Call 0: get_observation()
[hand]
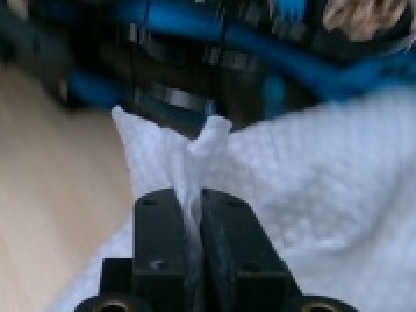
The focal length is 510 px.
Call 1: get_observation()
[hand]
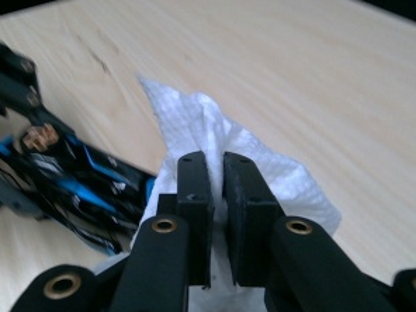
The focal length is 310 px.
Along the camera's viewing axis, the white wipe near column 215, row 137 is 9.2 cm out.
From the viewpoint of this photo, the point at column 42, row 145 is 15.0 cm away.
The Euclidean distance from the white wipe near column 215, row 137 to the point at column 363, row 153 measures 18.5 cm.
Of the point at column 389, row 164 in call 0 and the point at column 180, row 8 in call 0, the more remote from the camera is the point at column 180, row 8 in call 0.
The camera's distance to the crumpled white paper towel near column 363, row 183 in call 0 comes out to 10.1 cm.
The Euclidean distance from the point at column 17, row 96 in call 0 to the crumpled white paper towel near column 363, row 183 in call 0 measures 16.6 cm.
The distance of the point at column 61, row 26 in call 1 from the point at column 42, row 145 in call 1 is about 28.3 cm.
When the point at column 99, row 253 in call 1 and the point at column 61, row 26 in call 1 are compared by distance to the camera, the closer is the point at column 99, row 253 in call 1.
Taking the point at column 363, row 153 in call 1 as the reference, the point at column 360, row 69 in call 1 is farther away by 7.2 cm.
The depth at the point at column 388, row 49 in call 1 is 33.6 cm.
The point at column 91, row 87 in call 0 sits 18.4 cm from the camera.
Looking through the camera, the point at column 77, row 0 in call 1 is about 41.5 cm away.
